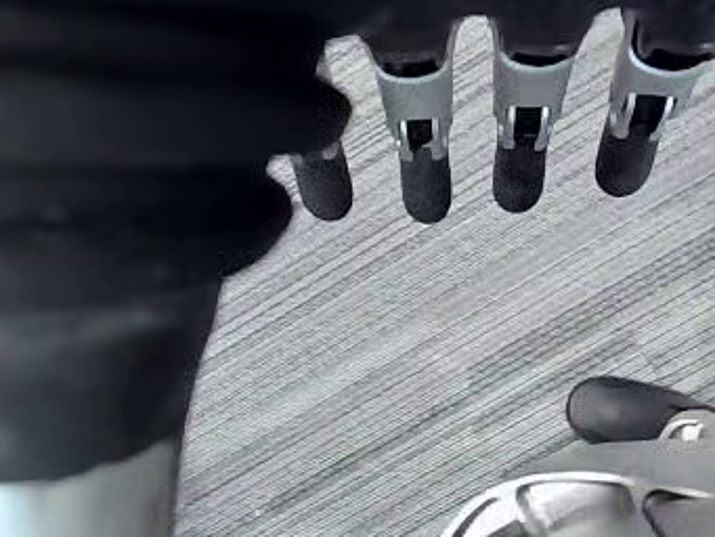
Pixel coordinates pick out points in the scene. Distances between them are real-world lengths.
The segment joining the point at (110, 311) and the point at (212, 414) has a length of 60.7 centimeters.
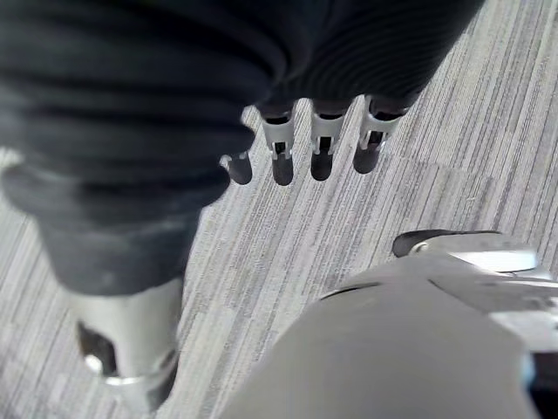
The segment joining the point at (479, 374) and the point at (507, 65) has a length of 72.8 centimeters.
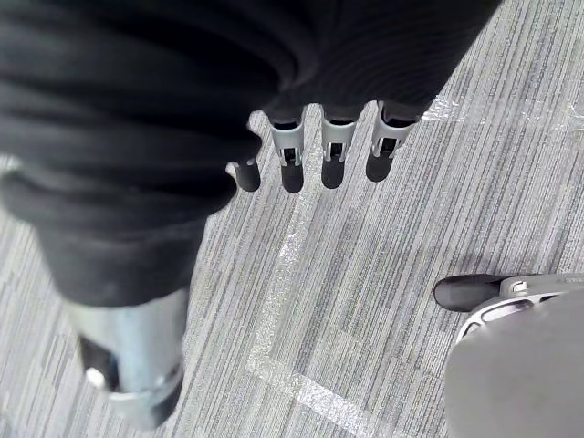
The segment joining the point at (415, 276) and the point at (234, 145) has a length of 55.7 centimeters.
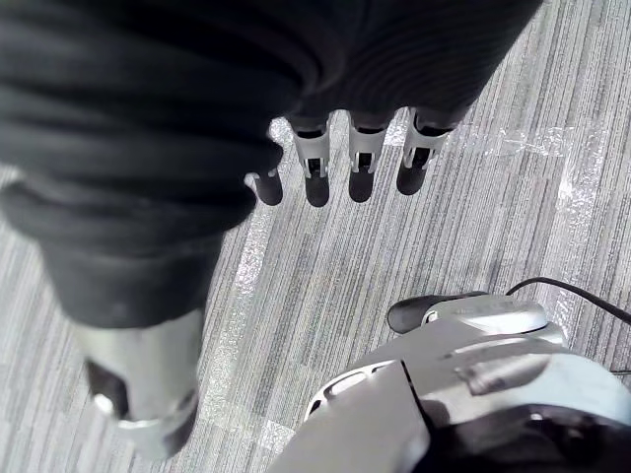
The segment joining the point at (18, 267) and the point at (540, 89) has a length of 130.0 centimeters.
